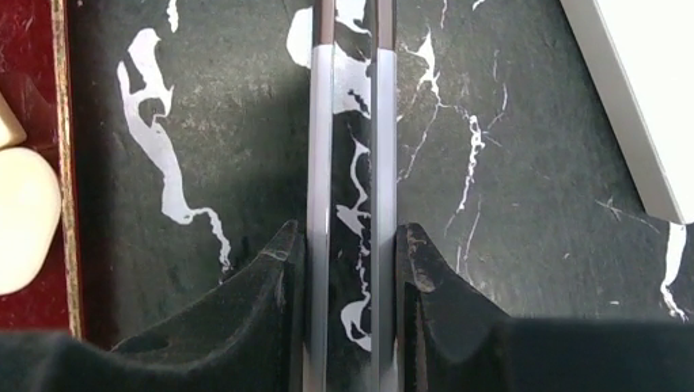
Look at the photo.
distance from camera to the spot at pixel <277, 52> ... 6.3in
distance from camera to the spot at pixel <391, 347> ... 5.7in
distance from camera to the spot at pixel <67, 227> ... 5.5in
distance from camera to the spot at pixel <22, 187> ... 5.4in
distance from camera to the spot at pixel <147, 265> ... 6.4in
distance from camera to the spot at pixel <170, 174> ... 6.3in
